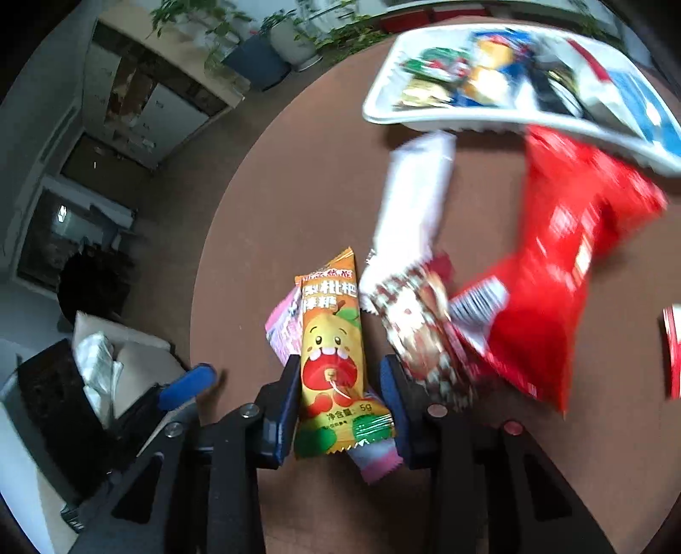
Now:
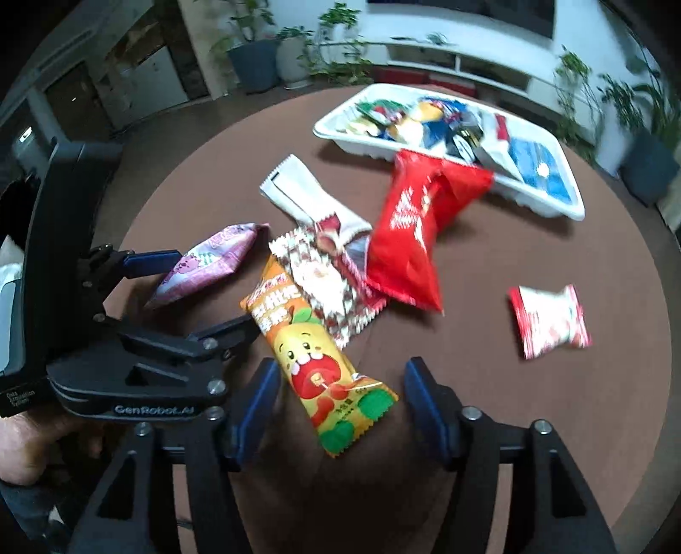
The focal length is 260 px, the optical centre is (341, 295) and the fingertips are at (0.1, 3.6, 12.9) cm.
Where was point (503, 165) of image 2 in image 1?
[623, 121]
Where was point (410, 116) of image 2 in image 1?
[479, 63]
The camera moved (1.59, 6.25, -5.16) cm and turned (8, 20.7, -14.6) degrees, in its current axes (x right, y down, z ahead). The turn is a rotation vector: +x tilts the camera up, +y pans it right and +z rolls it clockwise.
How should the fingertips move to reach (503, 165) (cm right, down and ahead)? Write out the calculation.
Match in image 1: (623, 121)
Lens distortion: large, but it has little effect on this depth
With the camera's turn undone = (623, 121) rotated by (-8, -20.7, 14.6) degrees = (482, 247)
Parallax in y = 247 - 165 = 82 px
Pixels from centre = 247 - 295 = -48 px
Depth = (focal length * move down - pixels from centre * move ahead) / parallax = (260 * 6.25 - (-48) * (-5.16)) / 82 = (1625 - 247.68) / 82 = 1377.32 / 82 = 16.8 cm
Right of the camera ~ 13.7 cm
Down from the camera ~ -11.0 cm
Offset = (right, down, depth) - fingertips = (13.7, -11.0, 16.8) - (0.1, 3.6, 12.9) = (13.6, -14.6, 3.9) cm
Between the fingers? no
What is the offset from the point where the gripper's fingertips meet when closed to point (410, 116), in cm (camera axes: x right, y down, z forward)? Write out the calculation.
Match in image 1: (479, 63)
Lens distortion: too large to triangulate
Estimated depth ~ 21.5 cm
Right of the camera ~ 7.2 cm
Down from the camera ~ -18.5 cm
Offset = (right, down, depth) - fingertips = (7.2, -18.5, 21.5) - (0.1, 3.6, 12.9) = (7.1, -22.1, 8.6) cm
Between the fingers? no
